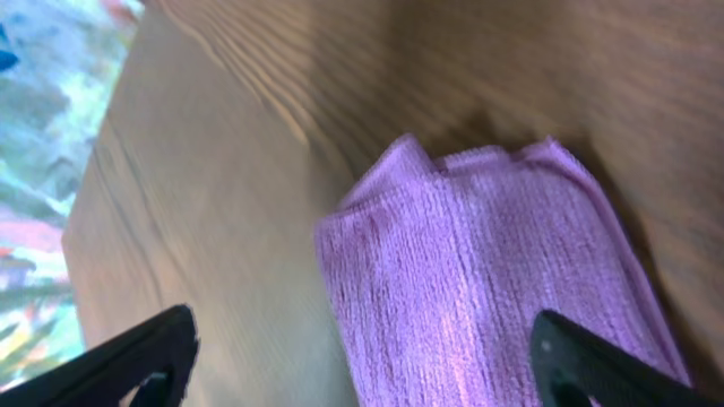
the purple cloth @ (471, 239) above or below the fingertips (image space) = Above
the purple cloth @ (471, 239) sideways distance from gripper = Right: 1.7 in
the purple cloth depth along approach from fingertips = 2.1 in
